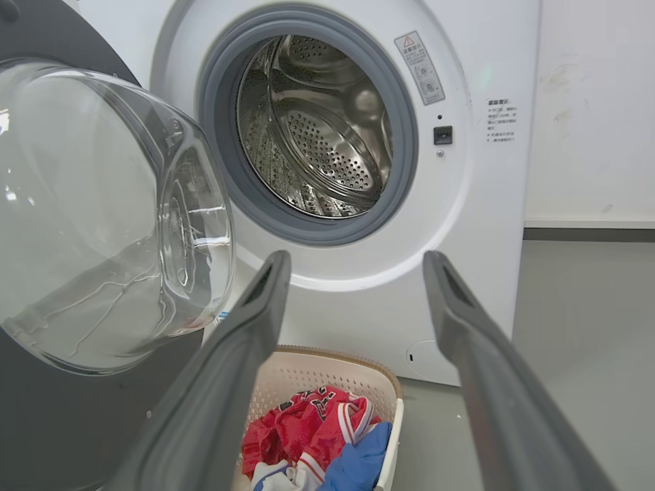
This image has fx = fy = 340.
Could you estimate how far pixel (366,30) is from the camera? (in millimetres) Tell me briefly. The distance between the lens and pixel (366,30) is 377 millimetres.
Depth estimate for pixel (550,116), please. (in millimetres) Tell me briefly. Seen from the camera, pixel (550,116) lies at a depth of 821 millimetres.
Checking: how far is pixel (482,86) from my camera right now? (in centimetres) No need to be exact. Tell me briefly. Looking through the camera, pixel (482,86) is about 35 centimetres away.
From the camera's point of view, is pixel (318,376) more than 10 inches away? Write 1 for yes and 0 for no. 1
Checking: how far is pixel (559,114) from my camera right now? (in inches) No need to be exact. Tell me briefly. The range from the camera to pixel (559,114) is 32 inches.
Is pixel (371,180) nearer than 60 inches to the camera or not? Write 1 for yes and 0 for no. 1
